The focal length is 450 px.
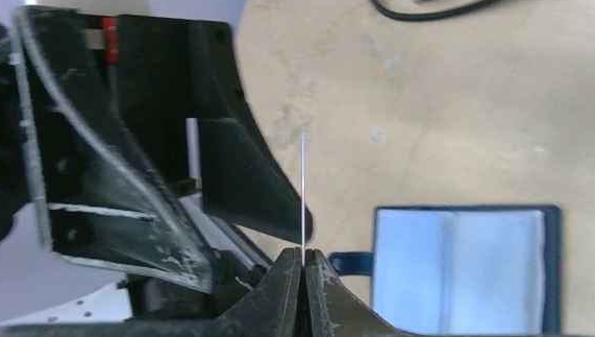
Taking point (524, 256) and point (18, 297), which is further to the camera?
point (18, 297)

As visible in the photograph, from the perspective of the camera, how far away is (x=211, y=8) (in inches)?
27.01

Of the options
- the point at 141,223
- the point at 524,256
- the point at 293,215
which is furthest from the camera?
the point at 524,256

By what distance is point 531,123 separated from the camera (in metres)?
0.305

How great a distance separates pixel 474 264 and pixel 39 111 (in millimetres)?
281

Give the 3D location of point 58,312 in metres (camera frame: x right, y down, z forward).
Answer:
(-0.218, 0.131, 0.412)

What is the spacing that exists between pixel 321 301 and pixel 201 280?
0.077m

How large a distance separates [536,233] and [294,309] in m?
0.253

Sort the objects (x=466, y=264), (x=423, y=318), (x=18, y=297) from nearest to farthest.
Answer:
(x=466, y=264) < (x=423, y=318) < (x=18, y=297)

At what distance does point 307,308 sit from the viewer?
0.315ft

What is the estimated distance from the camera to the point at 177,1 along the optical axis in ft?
2.159

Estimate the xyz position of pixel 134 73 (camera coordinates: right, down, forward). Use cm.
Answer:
(-7.0, -4.1, 19.8)

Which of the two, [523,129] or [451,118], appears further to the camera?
[451,118]

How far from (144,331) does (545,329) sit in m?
0.306

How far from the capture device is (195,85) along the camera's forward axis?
0.227 metres

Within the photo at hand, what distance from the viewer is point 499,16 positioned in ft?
1.098

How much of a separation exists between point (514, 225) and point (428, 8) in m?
0.200

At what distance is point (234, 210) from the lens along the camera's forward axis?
0.708 ft

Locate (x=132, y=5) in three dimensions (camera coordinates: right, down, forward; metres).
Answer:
(-0.079, -0.078, 0.220)

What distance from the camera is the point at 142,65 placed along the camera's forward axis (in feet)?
0.661

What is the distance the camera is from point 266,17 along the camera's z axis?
61.4 cm

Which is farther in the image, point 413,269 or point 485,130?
point 413,269

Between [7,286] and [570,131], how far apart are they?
72.2cm
